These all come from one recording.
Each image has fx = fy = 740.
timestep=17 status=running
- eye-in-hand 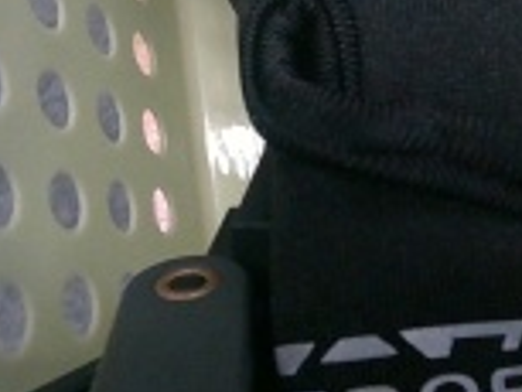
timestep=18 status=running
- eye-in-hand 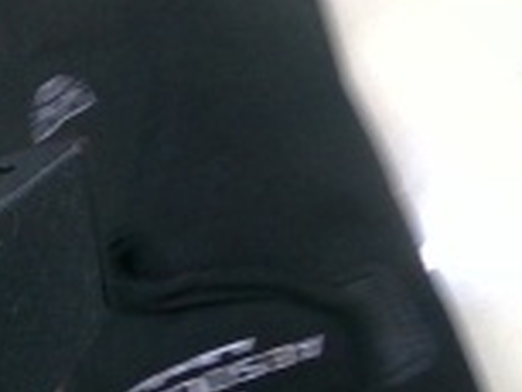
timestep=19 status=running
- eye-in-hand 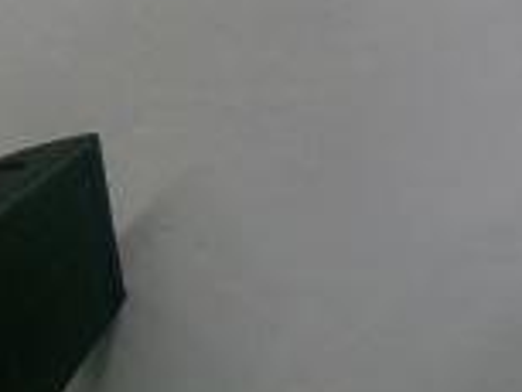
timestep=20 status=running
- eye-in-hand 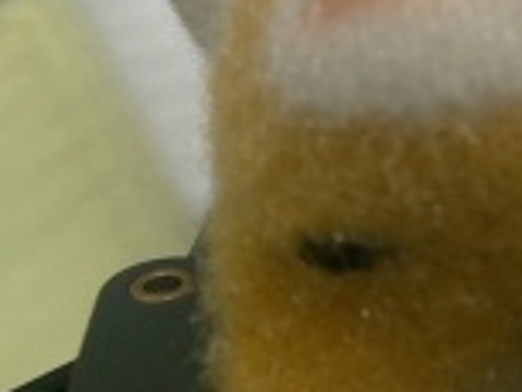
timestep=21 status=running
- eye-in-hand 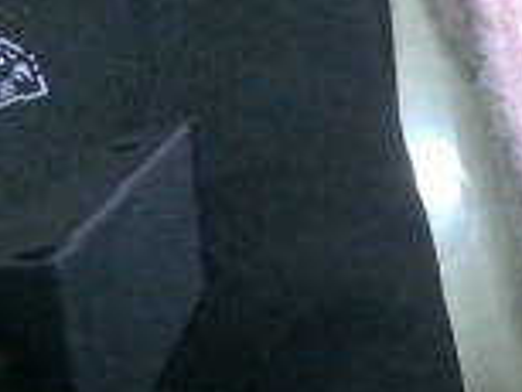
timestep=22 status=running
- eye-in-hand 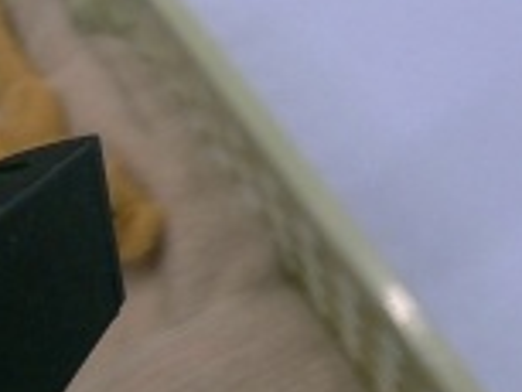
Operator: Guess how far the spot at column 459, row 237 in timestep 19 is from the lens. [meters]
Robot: 0.095 m.
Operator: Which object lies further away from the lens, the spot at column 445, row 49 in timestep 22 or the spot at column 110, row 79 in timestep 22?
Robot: The spot at column 445, row 49 in timestep 22.
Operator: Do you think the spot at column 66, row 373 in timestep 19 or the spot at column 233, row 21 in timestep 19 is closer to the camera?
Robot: The spot at column 66, row 373 in timestep 19.
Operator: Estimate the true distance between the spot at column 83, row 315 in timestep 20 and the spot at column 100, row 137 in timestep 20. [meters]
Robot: 0.059 m.
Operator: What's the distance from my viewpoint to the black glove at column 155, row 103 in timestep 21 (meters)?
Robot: 0.126 m.
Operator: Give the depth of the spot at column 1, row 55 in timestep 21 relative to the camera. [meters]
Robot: 0.132 m.
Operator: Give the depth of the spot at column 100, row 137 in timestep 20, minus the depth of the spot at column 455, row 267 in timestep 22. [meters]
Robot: 0.045 m.
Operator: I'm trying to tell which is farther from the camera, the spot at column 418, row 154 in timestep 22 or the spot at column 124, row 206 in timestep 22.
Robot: The spot at column 418, row 154 in timestep 22.
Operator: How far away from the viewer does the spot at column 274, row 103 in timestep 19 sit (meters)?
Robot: 0.108 m.
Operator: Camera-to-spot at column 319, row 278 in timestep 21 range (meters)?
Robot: 0.119 m.
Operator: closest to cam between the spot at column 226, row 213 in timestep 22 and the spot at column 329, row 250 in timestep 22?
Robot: The spot at column 329, row 250 in timestep 22.
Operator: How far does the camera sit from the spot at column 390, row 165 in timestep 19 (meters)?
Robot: 0.101 m.
